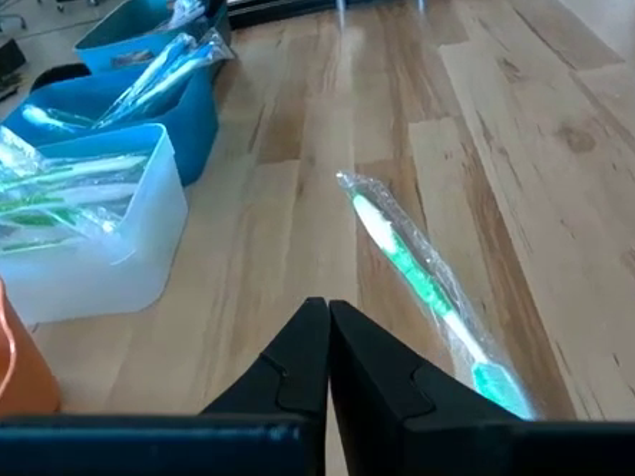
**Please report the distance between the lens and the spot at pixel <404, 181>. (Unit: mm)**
342mm

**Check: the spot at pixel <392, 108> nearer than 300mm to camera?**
no

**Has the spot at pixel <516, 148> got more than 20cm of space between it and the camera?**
yes

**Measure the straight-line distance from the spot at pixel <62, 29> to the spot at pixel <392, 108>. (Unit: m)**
5.605m

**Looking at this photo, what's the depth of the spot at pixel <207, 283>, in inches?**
11.8in

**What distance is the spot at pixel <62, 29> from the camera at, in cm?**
479.6cm

